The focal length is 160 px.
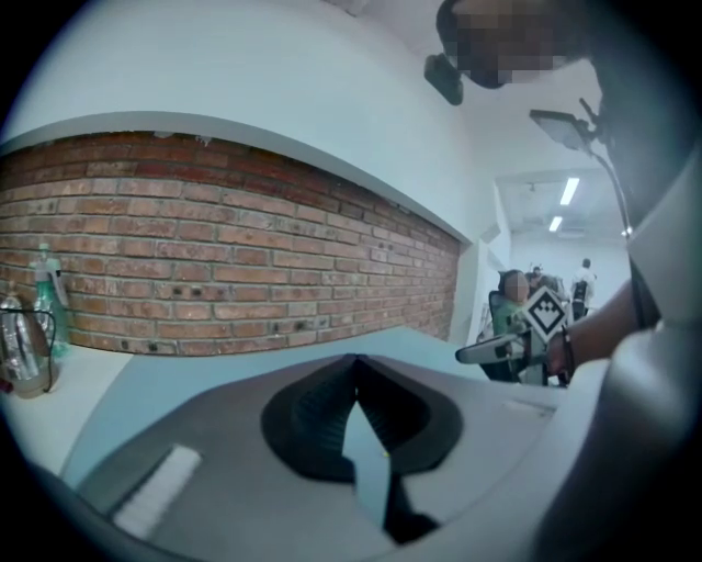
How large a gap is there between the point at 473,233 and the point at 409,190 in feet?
3.633

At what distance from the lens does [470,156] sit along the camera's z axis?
1.323m

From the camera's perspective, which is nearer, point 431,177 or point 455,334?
point 431,177

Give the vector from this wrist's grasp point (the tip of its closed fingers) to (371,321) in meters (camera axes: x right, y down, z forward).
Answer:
(0.074, 0.160, 0.702)

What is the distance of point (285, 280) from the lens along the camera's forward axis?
0.541m

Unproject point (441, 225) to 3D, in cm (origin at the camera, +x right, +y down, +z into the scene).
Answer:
(58.7, -35.8, 102.7)

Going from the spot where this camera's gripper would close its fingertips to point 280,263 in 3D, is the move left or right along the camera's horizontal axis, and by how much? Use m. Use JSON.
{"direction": "left", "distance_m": 0.256}

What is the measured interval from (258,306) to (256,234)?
232 mm

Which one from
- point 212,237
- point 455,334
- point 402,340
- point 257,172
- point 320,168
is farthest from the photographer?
point 455,334

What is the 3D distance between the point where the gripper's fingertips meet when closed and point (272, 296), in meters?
0.496

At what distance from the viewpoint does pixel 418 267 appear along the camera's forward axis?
1.038 meters

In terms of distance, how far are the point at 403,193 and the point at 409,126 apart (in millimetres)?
426

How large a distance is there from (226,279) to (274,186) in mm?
335

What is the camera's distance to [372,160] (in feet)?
1.774

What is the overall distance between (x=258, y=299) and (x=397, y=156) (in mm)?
790

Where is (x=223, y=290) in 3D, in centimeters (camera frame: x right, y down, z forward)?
(-39.5, 3.6, 42.2)

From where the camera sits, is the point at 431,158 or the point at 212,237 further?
the point at 431,158

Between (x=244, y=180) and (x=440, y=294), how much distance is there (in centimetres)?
145.3

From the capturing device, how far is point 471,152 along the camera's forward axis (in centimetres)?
137.3

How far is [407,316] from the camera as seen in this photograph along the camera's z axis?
3.327 ft

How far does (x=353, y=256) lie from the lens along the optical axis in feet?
2.325

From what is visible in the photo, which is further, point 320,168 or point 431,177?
point 431,177

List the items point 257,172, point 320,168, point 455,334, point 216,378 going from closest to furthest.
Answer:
point 216,378 < point 257,172 < point 320,168 < point 455,334

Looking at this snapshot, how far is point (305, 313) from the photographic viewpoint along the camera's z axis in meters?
0.596

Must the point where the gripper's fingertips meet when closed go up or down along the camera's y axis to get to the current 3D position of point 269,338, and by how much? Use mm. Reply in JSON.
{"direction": "down", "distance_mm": 155}

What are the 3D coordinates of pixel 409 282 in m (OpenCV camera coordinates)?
(0.335, 0.027, 0.989)

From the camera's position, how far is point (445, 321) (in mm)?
1455
